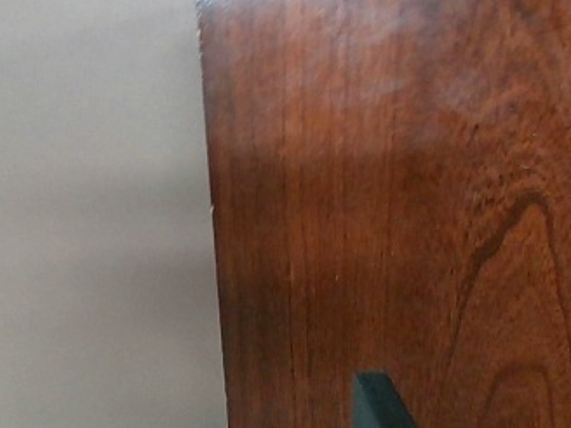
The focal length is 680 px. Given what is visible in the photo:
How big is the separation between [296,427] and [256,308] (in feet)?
0.230

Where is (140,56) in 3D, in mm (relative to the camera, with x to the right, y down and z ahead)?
(-116, -126, 524)

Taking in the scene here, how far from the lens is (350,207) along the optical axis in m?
0.343

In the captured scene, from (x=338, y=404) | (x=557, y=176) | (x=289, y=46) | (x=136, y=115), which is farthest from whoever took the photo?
(x=136, y=115)

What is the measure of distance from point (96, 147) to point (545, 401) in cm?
36.4

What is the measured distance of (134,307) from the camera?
57.9cm

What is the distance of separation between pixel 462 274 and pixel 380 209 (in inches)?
2.09

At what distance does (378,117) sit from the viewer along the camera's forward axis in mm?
332

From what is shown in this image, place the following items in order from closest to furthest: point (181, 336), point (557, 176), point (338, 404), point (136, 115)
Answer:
point (557, 176) < point (338, 404) < point (136, 115) < point (181, 336)

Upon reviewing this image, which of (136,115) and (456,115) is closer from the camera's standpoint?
(456,115)

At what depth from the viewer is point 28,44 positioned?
20.34 inches

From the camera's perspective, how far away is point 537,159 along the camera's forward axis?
0.341m

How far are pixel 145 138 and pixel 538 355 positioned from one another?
0.325m

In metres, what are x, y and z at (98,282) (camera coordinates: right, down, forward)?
(-0.161, 0.059, 0.572)

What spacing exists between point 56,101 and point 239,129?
26.3 cm

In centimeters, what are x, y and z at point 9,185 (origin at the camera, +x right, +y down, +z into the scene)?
(-23.3, -2.3, 54.6)

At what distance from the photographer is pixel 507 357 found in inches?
14.51

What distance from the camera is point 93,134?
0.539 m

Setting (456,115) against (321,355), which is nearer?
(456,115)

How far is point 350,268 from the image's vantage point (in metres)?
0.352

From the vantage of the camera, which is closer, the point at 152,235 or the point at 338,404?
the point at 338,404

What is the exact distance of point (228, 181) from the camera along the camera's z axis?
1.106 feet

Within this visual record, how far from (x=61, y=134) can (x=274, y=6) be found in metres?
0.287
